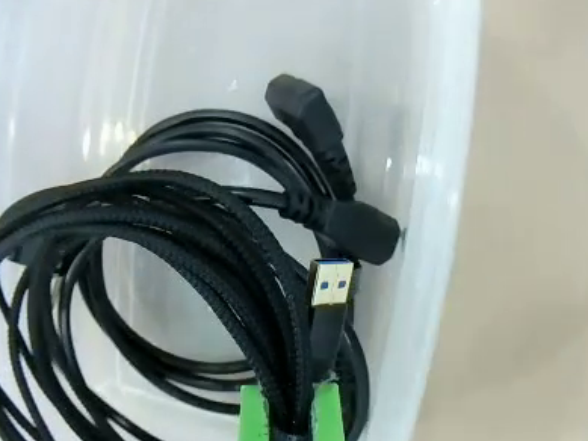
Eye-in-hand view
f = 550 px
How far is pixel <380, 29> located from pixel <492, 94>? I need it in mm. around 62 mm
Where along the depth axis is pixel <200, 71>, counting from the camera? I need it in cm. around 27.7 cm
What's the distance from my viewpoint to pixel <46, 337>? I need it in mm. around 191 mm
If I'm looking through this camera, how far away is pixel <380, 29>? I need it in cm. around 25.5 cm
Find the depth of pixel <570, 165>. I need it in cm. around 24.3 cm
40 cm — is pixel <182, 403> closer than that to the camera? yes
